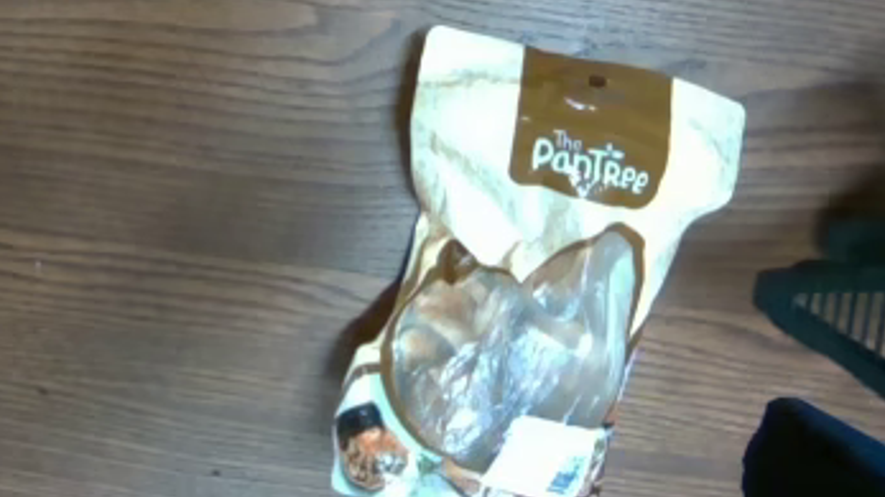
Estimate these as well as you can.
Input: Is the fingertip distance to the packet seen at (575, 151) shorter than 170 mm?
Output: Nope
Input: What's the horizontal offset of the barcode seen at (562, 485) from the tool tip in this view? Answer in a sentence.
Output: Relative to the jaws, the side-to-side position of the barcode seen at (562, 485) is 99 mm right.
Input: Before grasping, in my camera's picture, do I need to go up or down to point straight at the barcode seen at (562, 485)? Answer in a sentence.
Output: To face the barcode seen at (562, 485) head-on, the arm should shift in its camera frame down.
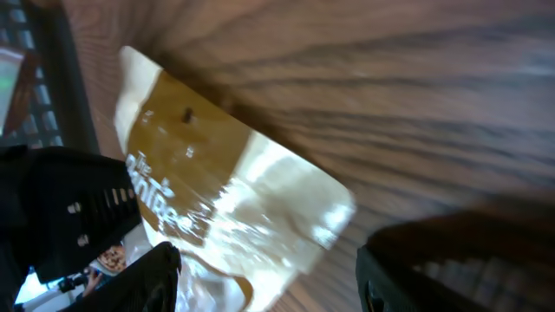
Input: Is the fingertip distance to the packet seen at (251, 211) shorter than 10 mm?
Output: Nope
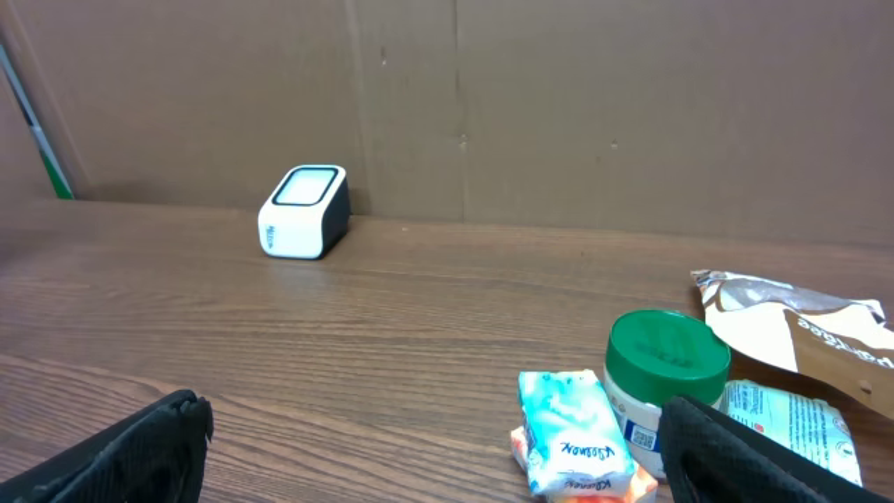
Input: Is the fingertip distance to the green-lidded container seen at (668, 358) shorter than 89 mm?
Output: Nope
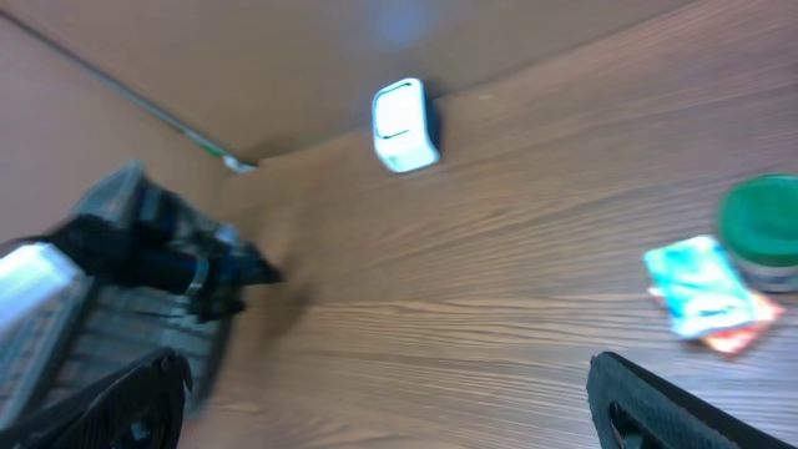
Input: Is the fingertip distance to the green-lidded container seen at (757, 213) shorter than 800 mm?
Output: Yep
